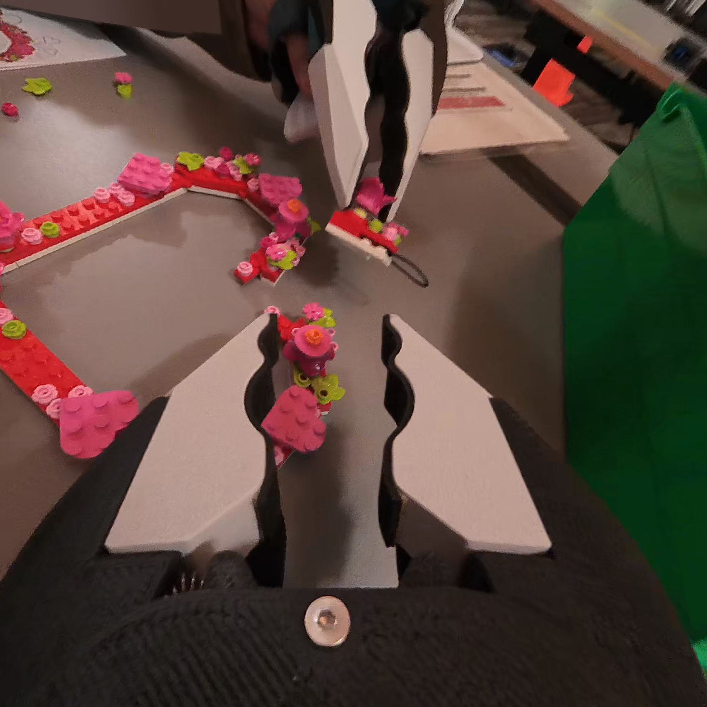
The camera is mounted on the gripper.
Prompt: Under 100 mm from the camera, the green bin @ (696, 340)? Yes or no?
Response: No

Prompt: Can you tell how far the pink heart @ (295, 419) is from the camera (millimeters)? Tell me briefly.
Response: Somewhere near 151 mm.

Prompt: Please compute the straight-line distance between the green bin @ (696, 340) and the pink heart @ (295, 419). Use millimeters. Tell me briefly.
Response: Best guess: 154 mm.

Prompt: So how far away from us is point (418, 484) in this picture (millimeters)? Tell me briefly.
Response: 73 mm from the camera.

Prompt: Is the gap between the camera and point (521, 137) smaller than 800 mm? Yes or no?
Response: Yes

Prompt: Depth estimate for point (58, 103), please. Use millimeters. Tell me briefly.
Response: Somewhere near 232 mm.

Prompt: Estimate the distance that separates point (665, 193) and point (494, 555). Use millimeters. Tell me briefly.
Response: Around 229 mm.

